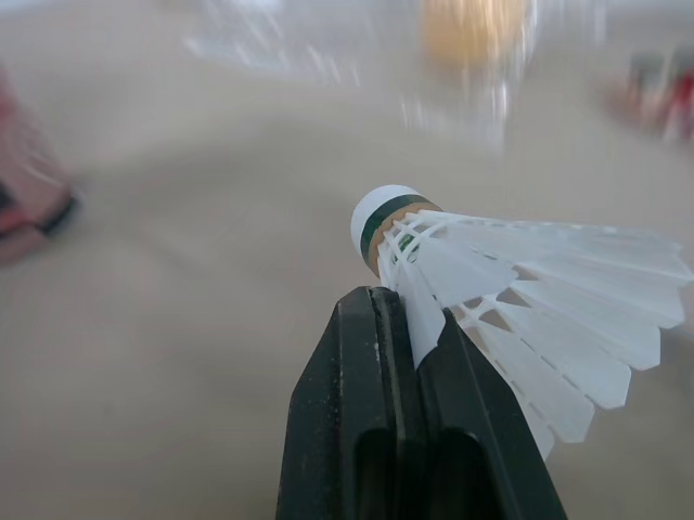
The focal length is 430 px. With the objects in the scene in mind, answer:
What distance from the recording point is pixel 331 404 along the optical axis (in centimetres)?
6.1

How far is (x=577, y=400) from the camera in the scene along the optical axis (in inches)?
4.03

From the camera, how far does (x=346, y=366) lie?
6.4 centimetres

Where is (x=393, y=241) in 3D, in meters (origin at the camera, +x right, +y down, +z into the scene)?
(0.011, -0.005, 0.103)

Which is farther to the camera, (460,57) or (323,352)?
(460,57)

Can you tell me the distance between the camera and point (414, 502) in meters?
0.060

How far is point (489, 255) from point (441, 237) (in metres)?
0.011

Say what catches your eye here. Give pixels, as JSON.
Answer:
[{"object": "shuttlecock", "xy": [510, 288]}]

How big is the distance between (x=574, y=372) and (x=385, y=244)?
55mm

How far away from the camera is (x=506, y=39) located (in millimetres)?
271

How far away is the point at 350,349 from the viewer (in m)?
0.067

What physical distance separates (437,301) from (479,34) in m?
0.265

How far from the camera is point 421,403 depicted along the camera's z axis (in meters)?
0.062

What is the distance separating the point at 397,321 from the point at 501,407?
2.2 cm

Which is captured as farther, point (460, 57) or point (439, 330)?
point (460, 57)

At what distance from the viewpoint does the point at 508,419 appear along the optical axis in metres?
0.060

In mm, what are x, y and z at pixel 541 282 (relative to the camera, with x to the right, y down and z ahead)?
(45, 5, 98)

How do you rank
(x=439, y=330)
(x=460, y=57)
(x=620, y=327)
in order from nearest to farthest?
(x=439, y=330)
(x=620, y=327)
(x=460, y=57)
